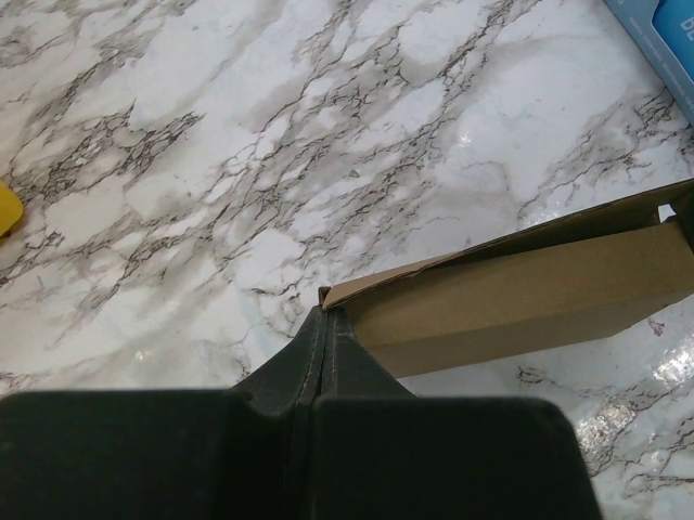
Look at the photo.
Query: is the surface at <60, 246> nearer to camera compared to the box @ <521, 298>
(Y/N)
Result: N
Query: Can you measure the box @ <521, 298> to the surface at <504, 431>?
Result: About 0.122 m.
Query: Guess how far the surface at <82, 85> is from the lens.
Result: It's about 0.316 m away.
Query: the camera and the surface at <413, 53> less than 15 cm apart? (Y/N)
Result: N
